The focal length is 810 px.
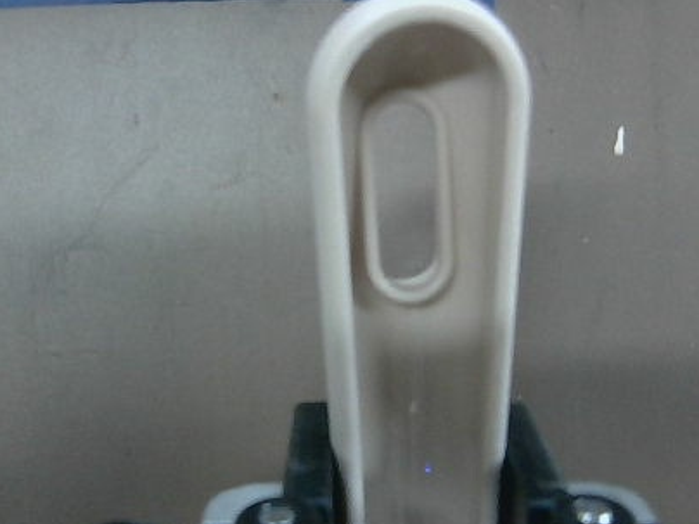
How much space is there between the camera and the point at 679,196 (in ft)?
0.75

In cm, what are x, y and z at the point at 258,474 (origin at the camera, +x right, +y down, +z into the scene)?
(-2.6, 6.1, 23.3)

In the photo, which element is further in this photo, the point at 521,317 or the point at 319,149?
the point at 521,317

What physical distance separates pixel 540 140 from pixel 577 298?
1.81 inches

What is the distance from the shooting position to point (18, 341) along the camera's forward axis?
0.759 feet

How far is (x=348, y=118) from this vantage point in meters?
0.12

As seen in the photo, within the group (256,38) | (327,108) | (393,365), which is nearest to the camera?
(327,108)

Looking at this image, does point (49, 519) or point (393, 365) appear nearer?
point (393, 365)

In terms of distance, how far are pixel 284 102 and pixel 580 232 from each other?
0.300 feet

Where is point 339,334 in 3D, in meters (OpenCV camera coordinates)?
(-0.002, 0.012, 0.132)

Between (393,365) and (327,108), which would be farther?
(393,365)

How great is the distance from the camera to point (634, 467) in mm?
232

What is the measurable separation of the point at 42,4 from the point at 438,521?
17.5cm

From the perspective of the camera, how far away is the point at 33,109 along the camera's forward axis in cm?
22.8

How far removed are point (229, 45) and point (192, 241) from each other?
5.6 centimetres

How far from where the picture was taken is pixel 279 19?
0.23m

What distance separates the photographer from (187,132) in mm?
228

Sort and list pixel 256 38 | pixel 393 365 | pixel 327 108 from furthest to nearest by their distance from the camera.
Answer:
pixel 256 38 > pixel 393 365 > pixel 327 108

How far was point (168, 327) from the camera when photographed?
0.23 meters

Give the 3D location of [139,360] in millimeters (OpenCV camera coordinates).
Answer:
(-60, 28, 231)

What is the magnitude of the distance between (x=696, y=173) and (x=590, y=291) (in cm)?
4.5

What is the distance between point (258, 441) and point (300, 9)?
0.12 m

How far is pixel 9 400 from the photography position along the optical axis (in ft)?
0.76
